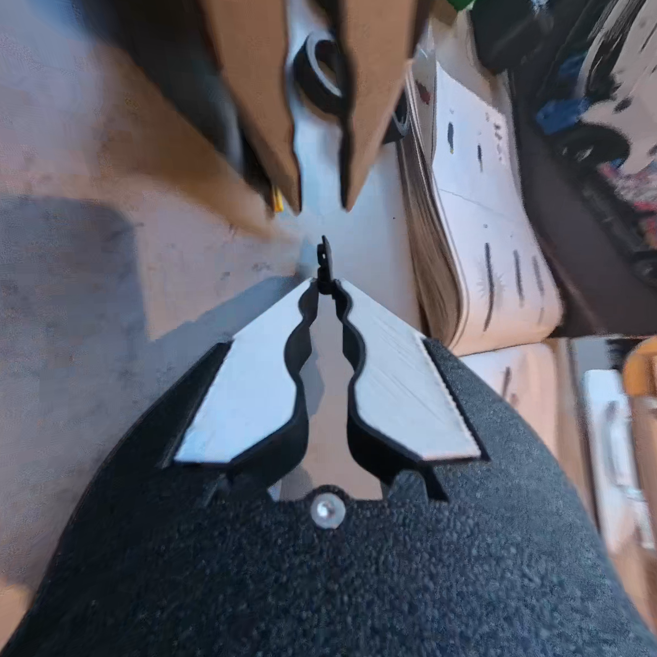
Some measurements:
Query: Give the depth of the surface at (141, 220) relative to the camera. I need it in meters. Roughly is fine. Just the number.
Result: 0.12
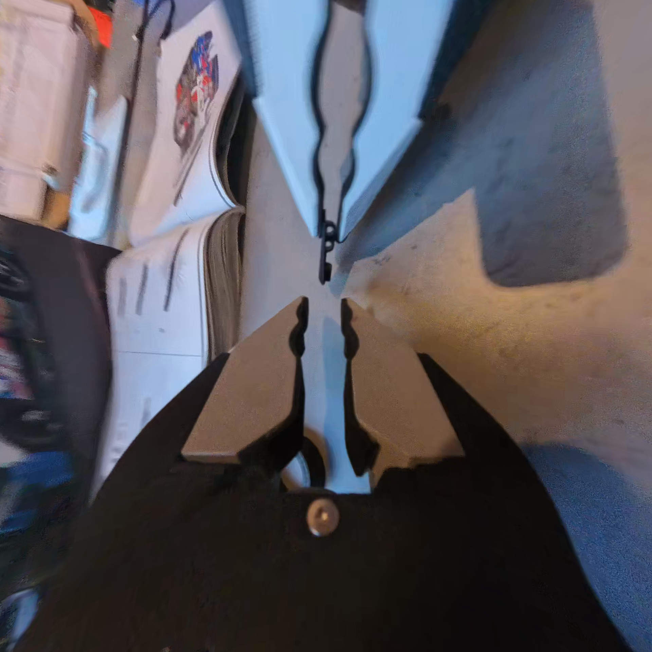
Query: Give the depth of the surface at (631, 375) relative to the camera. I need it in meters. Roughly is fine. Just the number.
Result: 0.10
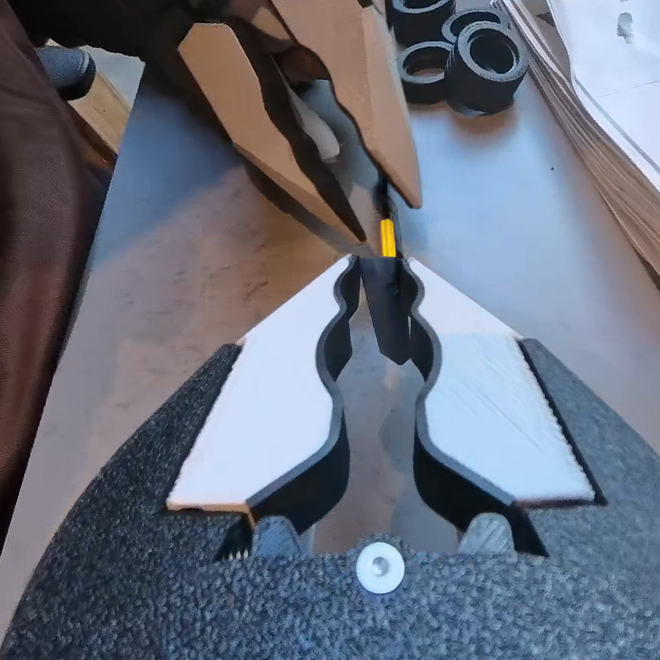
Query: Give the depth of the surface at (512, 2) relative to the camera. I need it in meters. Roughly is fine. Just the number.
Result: 0.24
